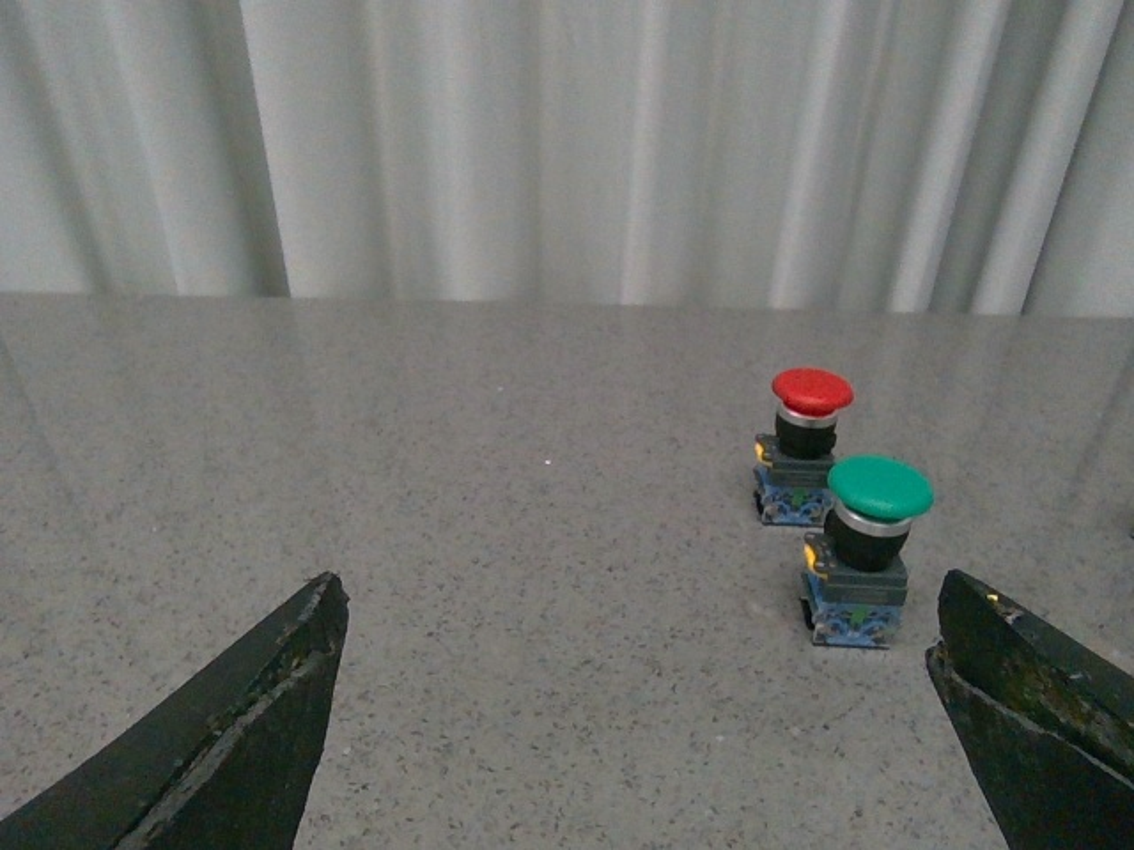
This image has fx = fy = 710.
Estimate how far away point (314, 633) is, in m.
0.087
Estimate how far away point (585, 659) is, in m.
0.285
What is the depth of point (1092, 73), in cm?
55.7
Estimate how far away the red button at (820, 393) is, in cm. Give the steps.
Real span ≈ 3.5 cm
Opposite edges: (776, 393), (853, 393)
Apparent span = 853 - 776 = 77 px
Depth = focal length · real span / apparent span = 710 · 3.5 / 77 = 32.3 cm
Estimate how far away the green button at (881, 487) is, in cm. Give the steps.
Real span ≈ 3.6 cm
Opposite edges: (830, 471), (931, 504)
Apparent span = √((931 - 830)² + (504 - 471)²) = 106 px
Depth = focal length · real span / apparent span = 710 · 3.6 / 106 = 24.1 cm
